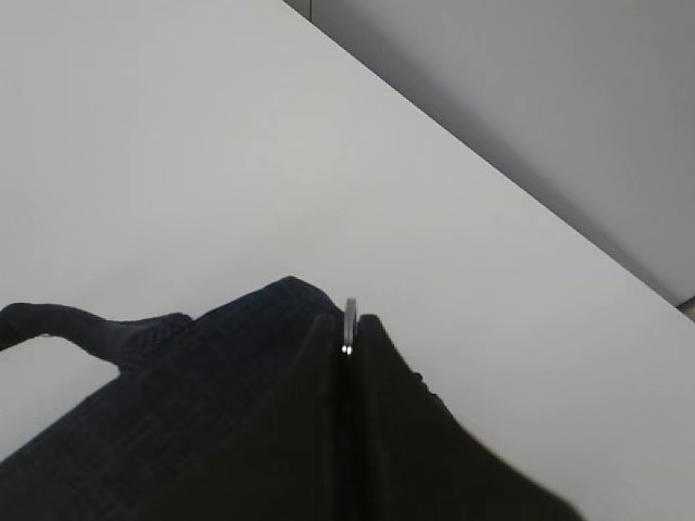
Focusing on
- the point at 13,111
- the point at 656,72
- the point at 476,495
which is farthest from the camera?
the point at 13,111

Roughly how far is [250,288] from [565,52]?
0.832 ft

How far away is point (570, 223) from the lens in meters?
0.421

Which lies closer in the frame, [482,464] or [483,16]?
[482,464]

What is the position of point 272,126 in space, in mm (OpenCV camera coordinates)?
(-62, -91, 421)

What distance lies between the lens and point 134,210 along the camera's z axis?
0.376m

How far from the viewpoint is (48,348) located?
12.80 inches

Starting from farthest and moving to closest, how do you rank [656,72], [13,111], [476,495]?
[13,111]
[656,72]
[476,495]

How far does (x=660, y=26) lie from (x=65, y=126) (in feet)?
1.323

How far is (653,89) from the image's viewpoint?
0.312m

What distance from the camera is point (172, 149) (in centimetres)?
40.5

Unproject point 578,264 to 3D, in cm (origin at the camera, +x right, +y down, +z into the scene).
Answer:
(15.9, 1.6, 37.3)

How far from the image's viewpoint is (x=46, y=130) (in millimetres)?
407

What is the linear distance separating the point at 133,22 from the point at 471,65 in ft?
0.970

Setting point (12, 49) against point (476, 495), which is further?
point (12, 49)

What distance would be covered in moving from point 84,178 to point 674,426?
0.420 m

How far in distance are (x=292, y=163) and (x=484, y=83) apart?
0.160m

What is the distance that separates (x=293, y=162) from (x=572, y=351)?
234 millimetres

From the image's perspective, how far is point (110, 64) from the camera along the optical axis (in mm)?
445

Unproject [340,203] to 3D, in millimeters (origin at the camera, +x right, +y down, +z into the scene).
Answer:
(-7, -27, 388)

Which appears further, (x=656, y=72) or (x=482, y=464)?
(x=656, y=72)

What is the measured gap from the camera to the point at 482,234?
0.380m

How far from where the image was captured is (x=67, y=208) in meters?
0.374
